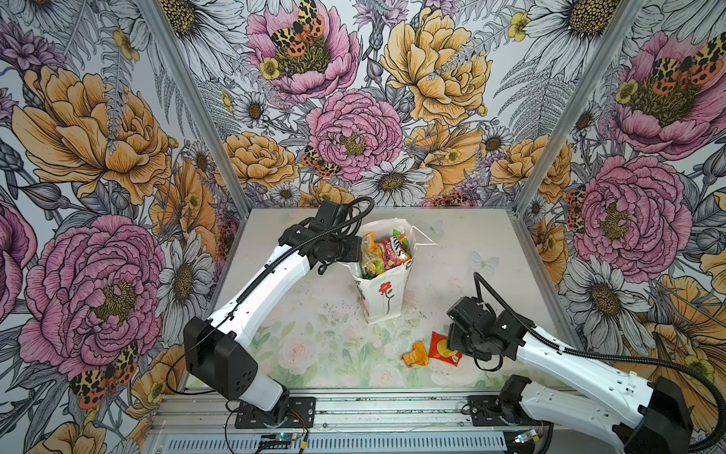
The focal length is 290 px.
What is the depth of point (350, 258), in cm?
70.2
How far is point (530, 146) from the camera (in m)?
1.057
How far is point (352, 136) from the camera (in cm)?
101.0
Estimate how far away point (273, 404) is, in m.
0.630
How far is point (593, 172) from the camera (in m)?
0.874
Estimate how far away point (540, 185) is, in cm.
114.0
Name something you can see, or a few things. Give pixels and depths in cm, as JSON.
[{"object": "small orange snack packet", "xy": [419, 356], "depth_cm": 83.7}, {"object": "small green circuit board", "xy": [521, 438], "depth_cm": 72.9}, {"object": "white slotted cable duct", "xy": [487, 441], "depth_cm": 72.3}]
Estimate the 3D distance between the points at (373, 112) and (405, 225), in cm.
39.8
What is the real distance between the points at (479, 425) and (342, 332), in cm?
44.1
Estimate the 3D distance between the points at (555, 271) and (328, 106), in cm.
99.2
